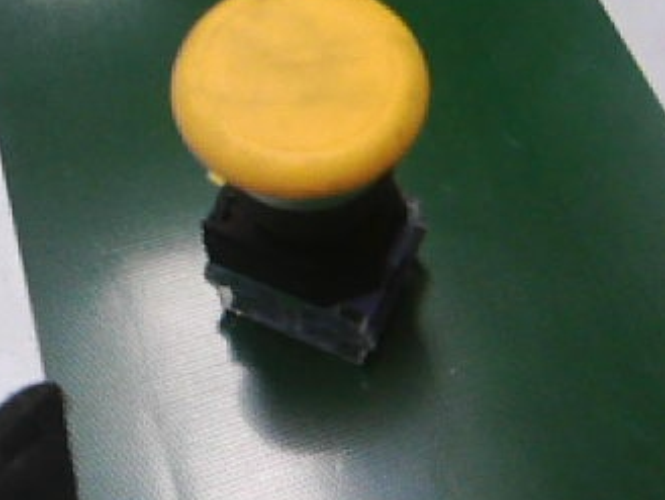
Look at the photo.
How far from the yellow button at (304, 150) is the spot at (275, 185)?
Estimated: 0.6 cm.

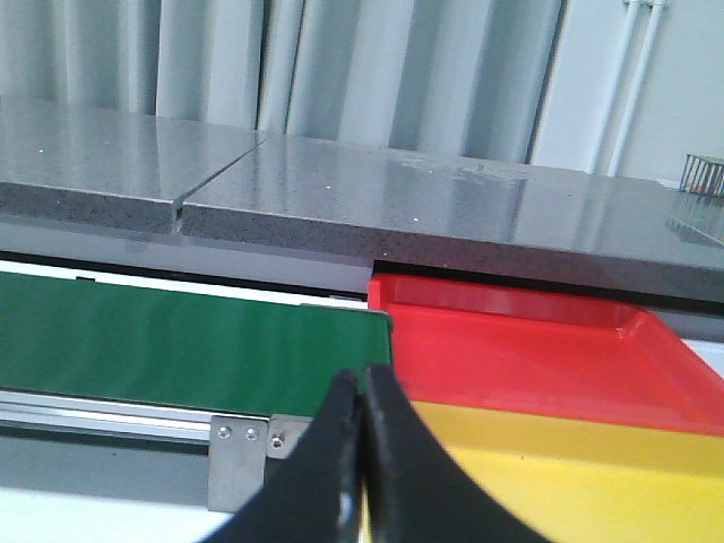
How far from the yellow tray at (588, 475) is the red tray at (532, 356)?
Estimated: 17.2 cm.

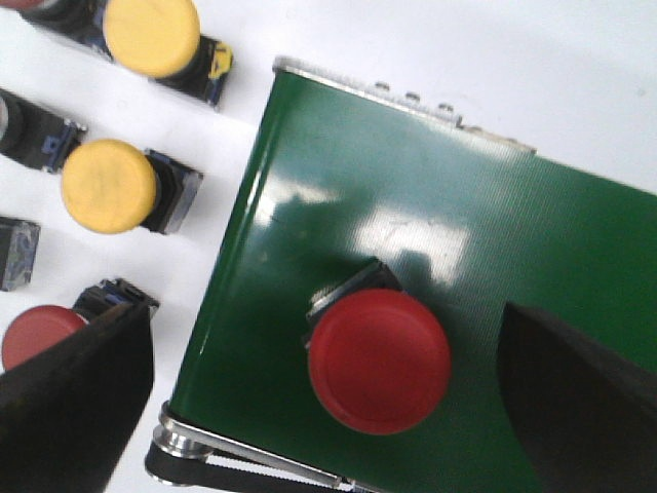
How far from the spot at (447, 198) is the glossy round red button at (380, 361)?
Estimated: 8.9 cm.

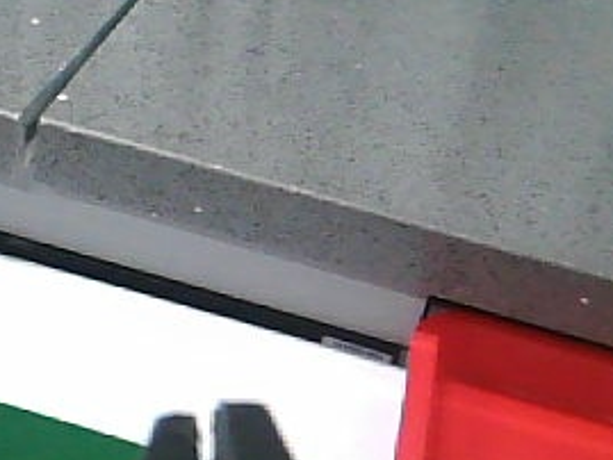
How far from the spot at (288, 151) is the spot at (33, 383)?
Estimated: 17.6 cm.

